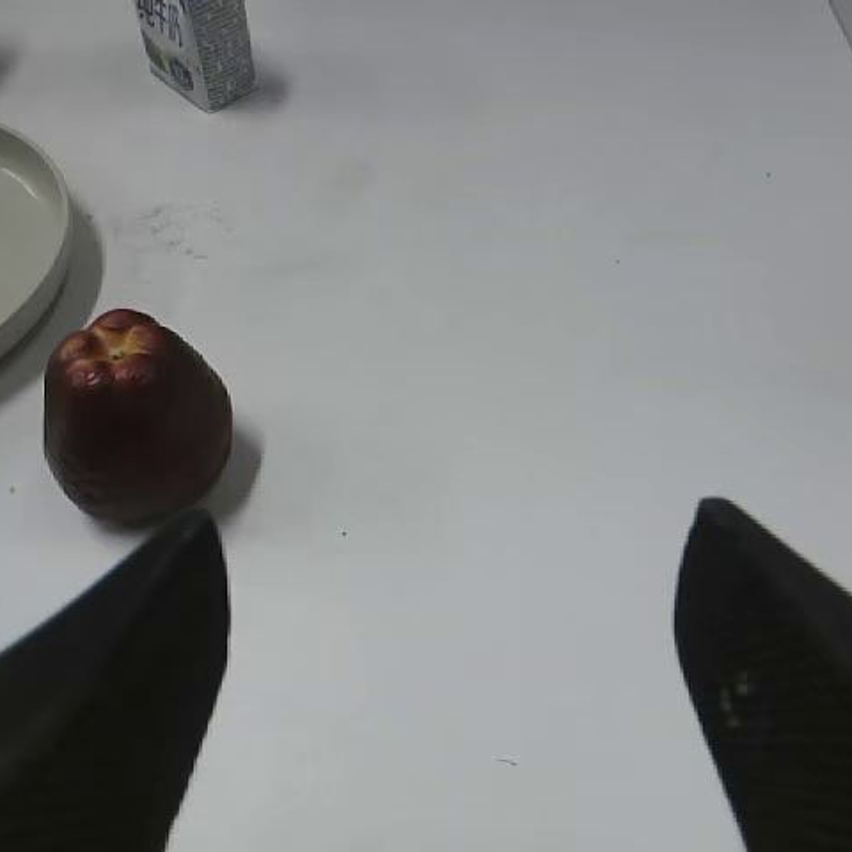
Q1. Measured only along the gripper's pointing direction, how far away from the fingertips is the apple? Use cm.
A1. 18.9

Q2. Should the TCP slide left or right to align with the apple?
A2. left

